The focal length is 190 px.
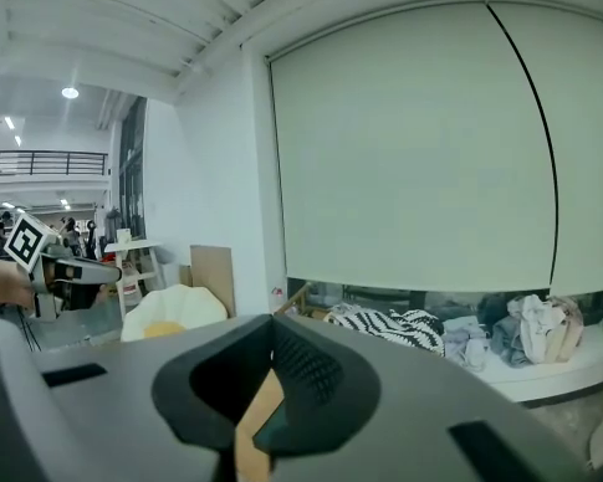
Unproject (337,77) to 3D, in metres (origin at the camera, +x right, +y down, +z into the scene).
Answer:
(0.275, -1.073, 0.997)

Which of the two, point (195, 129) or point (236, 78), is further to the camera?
point (195, 129)

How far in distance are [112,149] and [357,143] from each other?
23.251ft

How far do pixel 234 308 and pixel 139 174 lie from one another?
3.845 m

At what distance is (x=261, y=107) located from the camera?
1179 mm

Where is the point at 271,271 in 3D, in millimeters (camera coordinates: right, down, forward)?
(-208, 218, 1317)

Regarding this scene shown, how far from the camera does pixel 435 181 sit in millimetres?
891

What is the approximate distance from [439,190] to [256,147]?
1.139 m

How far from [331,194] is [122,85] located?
89.99 inches

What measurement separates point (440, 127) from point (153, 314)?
2426 millimetres

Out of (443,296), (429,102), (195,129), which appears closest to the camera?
(429,102)

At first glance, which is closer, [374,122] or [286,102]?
[374,122]

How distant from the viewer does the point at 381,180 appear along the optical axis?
1.027 m

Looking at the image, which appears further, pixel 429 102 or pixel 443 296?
pixel 443 296

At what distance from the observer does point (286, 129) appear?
1.248 metres

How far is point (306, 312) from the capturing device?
108.2 cm

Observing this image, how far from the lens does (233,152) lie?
4.160 ft

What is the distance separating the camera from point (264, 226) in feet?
4.087

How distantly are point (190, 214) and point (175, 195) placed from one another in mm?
396

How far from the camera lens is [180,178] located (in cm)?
167.9

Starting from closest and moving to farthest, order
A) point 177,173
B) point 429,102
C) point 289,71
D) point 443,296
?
1. point 429,102
2. point 289,71
3. point 443,296
4. point 177,173

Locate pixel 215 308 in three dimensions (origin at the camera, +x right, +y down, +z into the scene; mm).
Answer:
(-699, 578, 1433)

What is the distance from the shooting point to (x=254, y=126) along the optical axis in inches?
44.82
